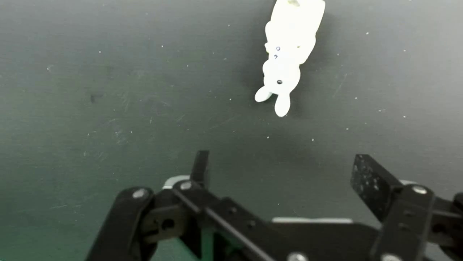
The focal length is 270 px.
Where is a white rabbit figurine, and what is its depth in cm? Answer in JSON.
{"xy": [289, 44], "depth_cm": 21.4}
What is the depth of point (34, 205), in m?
0.38
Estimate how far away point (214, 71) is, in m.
0.26
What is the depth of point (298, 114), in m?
0.27
